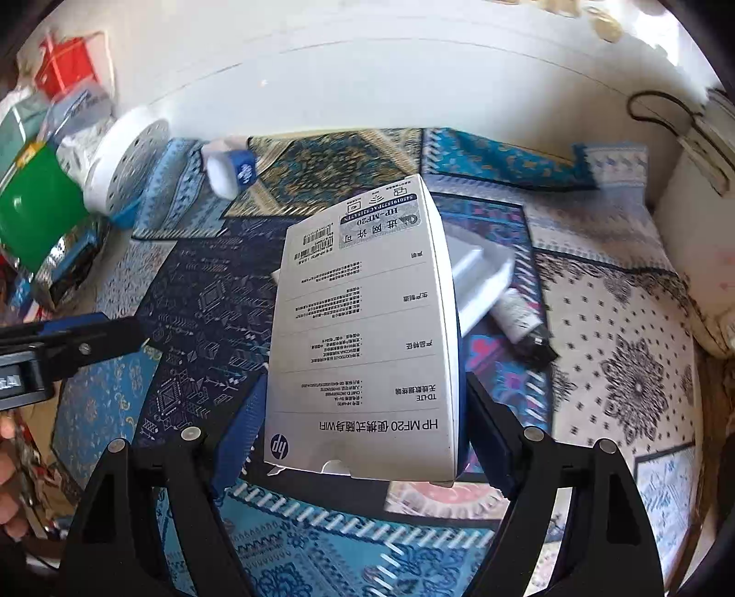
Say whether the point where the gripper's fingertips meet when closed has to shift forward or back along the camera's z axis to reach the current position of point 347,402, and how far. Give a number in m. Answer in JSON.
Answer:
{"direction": "back", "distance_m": 0.041}

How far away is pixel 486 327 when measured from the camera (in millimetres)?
201

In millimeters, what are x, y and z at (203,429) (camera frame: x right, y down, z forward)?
(-48, 38, 71)

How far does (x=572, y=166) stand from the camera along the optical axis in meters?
0.23

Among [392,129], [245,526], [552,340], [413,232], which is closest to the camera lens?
[413,232]

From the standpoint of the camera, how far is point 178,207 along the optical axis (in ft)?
1.14

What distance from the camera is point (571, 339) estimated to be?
0.18m

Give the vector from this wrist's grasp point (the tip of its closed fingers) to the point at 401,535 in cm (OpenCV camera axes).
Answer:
(2.5, 10.7, 0.1)

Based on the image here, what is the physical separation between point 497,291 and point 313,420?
13.9 cm

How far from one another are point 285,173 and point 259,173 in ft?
0.13

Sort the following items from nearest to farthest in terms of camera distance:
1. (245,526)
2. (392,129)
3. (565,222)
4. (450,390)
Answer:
(450,390), (245,526), (565,222), (392,129)

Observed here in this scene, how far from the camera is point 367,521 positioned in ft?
0.45

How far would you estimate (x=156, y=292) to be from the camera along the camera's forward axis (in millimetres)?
262

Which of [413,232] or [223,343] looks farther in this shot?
[223,343]

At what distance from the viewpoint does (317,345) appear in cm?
10.3

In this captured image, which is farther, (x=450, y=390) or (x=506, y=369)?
(x=506, y=369)

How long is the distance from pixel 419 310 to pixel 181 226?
1.204 ft

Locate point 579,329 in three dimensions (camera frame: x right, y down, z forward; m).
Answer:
(0.188, 0.022, 0.187)

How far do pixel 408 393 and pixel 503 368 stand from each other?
5.37 inches

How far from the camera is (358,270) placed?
105 mm

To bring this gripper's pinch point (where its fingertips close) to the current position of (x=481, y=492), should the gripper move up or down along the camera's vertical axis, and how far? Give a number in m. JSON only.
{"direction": "down", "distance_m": 0.084}

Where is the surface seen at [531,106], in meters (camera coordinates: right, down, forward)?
(0.199, -0.229, 0.223)

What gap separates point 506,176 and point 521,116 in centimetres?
8.3

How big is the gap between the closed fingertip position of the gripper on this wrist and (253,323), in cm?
13.4

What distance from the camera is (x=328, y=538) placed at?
133mm

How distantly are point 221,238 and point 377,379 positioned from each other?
0.925ft

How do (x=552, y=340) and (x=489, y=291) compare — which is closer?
(x=489, y=291)
